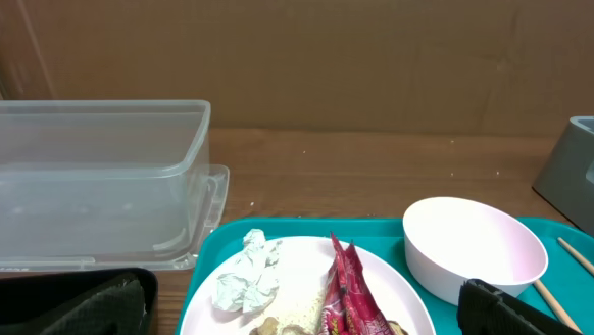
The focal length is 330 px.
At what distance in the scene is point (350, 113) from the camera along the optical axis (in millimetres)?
600

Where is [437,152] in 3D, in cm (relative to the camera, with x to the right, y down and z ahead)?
(23.2, -2.4, 54.5)

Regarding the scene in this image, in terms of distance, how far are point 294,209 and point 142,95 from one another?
379 millimetres

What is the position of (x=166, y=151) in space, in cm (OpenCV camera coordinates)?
(-17.4, -2.1, 44.6)

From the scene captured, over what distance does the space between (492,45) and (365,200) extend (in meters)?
0.36

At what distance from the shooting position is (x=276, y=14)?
0.53 metres

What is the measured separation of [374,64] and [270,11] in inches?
7.41

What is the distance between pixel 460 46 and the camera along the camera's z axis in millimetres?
542

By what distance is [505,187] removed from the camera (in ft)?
1.51

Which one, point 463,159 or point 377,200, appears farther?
point 463,159

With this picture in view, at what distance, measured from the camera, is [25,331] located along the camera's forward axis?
2.39 inches

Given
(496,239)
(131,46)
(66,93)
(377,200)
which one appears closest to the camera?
(496,239)

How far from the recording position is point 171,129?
0.43 m

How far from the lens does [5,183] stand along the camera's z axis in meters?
0.27

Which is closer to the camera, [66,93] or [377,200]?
[377,200]

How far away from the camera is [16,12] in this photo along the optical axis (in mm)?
538

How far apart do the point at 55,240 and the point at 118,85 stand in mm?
363

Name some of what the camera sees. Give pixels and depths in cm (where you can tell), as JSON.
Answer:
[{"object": "ball", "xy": [245, 279], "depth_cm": 26.6}, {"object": "clear tub", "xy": [88, 174]}, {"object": "wrapper", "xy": [354, 306], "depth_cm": 23.9}]
